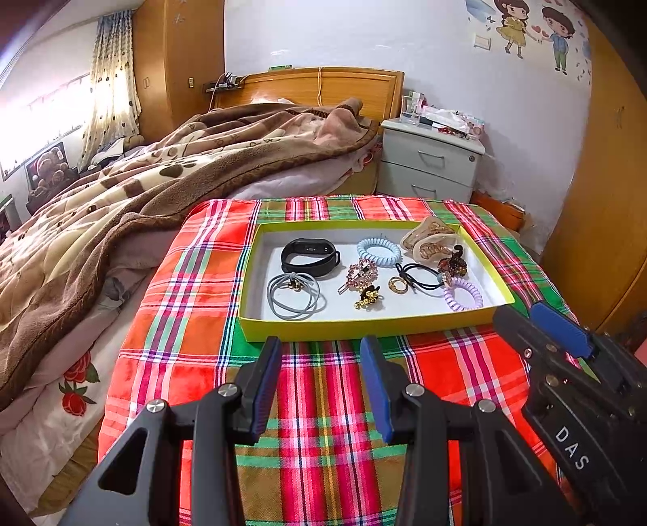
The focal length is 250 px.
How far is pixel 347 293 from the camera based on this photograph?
253 millimetres

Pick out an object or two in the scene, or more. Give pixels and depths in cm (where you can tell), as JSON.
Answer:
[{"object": "plaid cloth", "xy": [324, 405], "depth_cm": 17.2}, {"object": "gold ring", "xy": [398, 284]}, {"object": "black hair tie", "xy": [420, 277]}, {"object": "shallow yellow tray", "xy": [363, 324], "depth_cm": 19.6}, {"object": "black wristband", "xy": [311, 257]}, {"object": "pink sparkly clip", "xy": [361, 274], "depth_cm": 27.0}]

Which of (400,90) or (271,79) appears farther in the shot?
(271,79)

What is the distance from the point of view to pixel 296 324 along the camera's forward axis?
7.59 inches

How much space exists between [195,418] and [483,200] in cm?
124.2

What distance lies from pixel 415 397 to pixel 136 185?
86.1cm

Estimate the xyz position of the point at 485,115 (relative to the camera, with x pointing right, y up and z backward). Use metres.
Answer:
(0.844, 0.827, -0.848)

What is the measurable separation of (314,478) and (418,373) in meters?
0.12

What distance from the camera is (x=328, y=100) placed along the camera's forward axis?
1146 millimetres

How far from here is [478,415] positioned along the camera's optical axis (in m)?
0.06

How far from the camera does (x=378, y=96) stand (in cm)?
100.0

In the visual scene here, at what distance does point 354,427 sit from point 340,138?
2.748 ft

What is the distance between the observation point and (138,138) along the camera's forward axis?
1510 millimetres

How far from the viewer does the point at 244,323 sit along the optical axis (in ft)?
0.63

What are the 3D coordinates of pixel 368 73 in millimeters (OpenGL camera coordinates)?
(256, 1066, -954)

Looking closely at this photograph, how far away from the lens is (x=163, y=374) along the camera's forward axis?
176 mm

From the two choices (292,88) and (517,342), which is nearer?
(517,342)

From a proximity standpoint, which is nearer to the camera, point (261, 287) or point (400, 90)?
point (261, 287)
